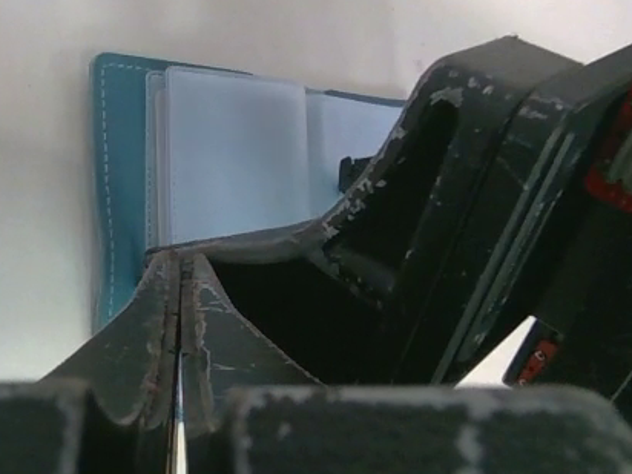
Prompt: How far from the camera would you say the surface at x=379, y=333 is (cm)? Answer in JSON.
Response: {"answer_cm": 10.7}

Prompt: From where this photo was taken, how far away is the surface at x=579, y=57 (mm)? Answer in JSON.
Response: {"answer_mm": 424}

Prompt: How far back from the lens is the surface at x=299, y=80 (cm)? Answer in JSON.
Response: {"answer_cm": 23.8}

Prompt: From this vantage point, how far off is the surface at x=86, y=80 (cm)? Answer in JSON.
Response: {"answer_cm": 17.3}

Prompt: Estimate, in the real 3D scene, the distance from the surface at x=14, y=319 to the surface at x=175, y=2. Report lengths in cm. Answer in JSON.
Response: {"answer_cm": 10.9}

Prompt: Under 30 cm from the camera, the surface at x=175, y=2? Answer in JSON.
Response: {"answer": true}

